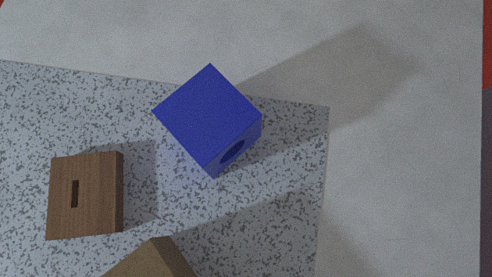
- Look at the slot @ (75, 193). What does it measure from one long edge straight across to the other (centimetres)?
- ~0.6 cm
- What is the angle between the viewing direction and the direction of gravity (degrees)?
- ~16°
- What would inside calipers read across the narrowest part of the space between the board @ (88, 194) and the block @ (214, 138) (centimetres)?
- ~5.1 cm
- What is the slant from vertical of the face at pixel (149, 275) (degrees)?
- ~90°
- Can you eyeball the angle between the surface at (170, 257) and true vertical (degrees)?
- ~0°
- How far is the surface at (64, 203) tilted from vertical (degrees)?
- ~90°
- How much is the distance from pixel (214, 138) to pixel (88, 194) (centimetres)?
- ~13.2 cm
